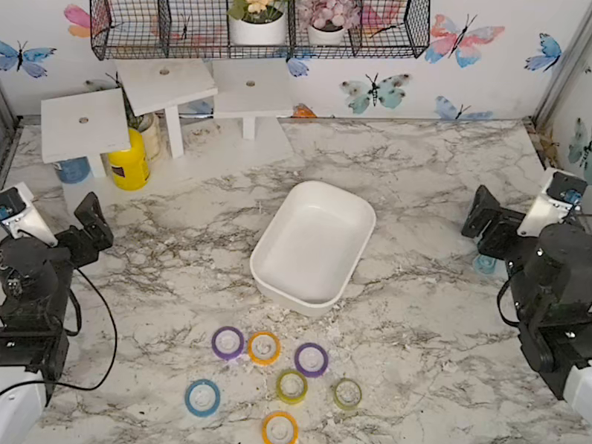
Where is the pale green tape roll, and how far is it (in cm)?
(347, 392), 86.4 cm
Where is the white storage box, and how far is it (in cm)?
(310, 254), 102.4 cm
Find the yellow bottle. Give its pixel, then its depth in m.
(129, 169), 1.040 m
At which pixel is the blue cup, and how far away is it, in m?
(76, 170), 1.077 m
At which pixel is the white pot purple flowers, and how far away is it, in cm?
(329, 10), 88.9 cm
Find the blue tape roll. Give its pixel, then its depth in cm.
(189, 405), 85.0 cm
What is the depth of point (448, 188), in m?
1.124
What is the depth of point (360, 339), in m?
0.922
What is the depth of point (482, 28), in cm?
110.3
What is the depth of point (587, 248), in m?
0.596
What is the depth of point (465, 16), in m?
1.082
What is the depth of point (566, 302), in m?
0.601
